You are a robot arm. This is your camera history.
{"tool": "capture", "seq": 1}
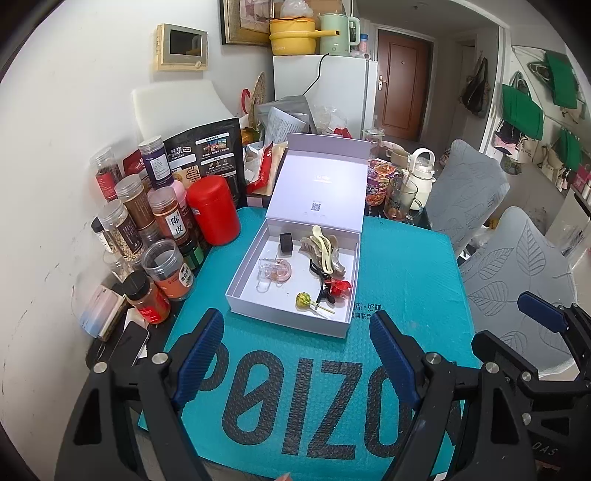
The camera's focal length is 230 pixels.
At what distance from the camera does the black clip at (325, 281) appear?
around 17.3 inches
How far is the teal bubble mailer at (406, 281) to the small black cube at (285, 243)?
around 11.2 inches
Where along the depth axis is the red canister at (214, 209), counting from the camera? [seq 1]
around 18.8 inches
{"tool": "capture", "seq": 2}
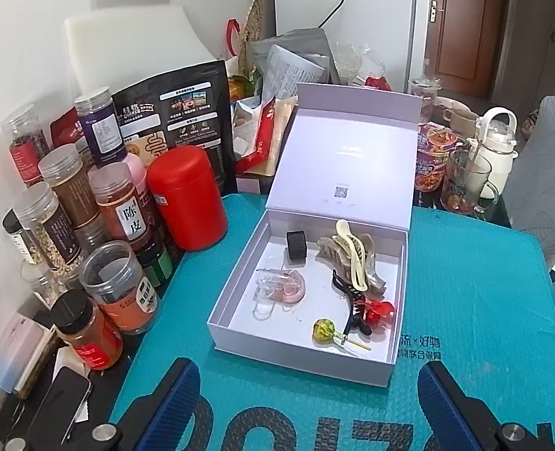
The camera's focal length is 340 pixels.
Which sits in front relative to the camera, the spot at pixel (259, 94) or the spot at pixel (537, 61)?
the spot at pixel (259, 94)
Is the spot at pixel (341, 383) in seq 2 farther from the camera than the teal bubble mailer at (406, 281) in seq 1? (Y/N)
N
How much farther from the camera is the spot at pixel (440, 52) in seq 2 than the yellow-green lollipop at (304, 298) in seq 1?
111.2 inches
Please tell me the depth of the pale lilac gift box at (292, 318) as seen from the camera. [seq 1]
around 14.7 inches
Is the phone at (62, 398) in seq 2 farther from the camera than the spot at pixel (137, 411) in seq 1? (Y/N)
Y
